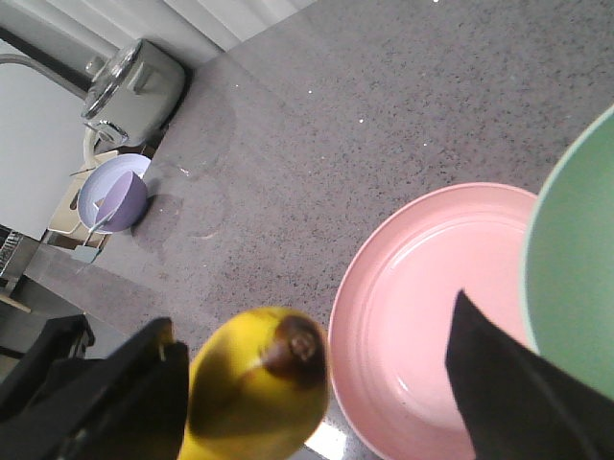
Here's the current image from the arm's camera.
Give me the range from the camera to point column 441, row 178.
0.412 m.
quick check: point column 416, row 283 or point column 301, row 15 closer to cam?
Point column 416, row 283.
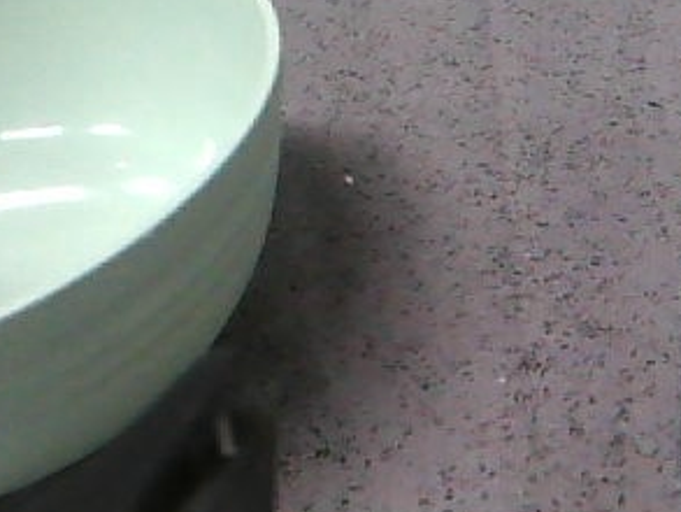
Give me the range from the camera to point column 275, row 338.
0.359 m.
